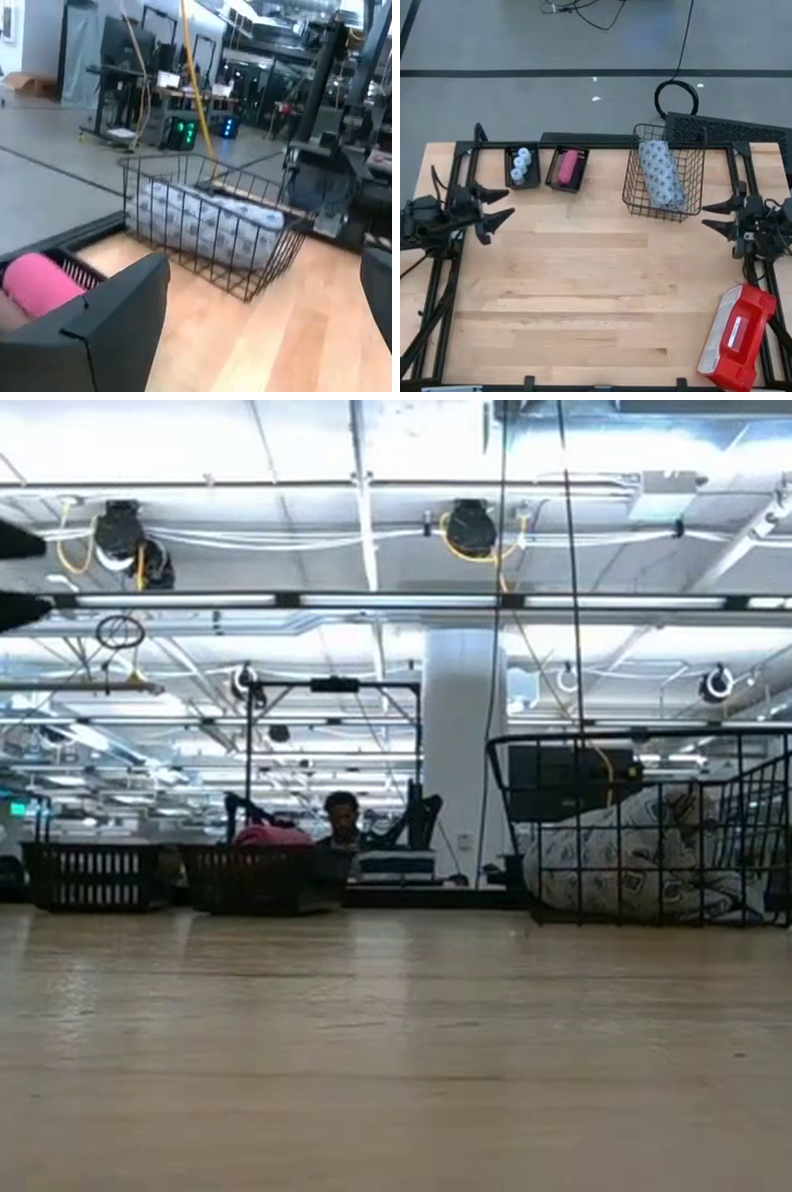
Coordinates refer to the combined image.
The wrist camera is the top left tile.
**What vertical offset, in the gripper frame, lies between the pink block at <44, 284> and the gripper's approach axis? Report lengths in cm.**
down: 11.5 cm

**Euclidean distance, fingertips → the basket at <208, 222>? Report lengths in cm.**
42.1 cm

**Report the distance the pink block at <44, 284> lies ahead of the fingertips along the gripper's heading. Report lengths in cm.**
16.1 cm

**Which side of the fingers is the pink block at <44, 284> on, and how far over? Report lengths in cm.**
left: 17.4 cm

